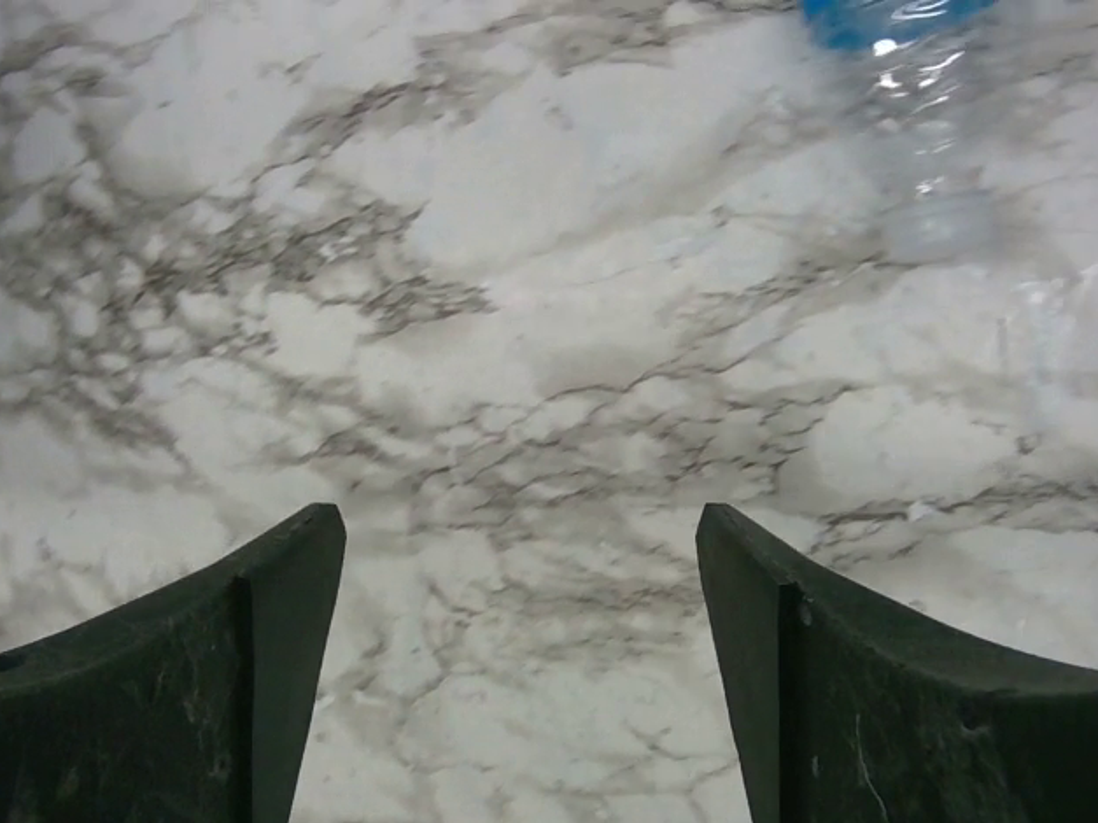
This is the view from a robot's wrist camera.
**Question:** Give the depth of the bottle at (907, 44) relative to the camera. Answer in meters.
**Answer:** 0.263 m.

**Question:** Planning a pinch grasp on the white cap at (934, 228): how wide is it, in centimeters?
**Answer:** 2.2 cm.

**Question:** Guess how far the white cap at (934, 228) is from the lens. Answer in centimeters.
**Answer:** 26.7 cm.

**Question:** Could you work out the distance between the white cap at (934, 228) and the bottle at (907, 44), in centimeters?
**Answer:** 6.5 cm.

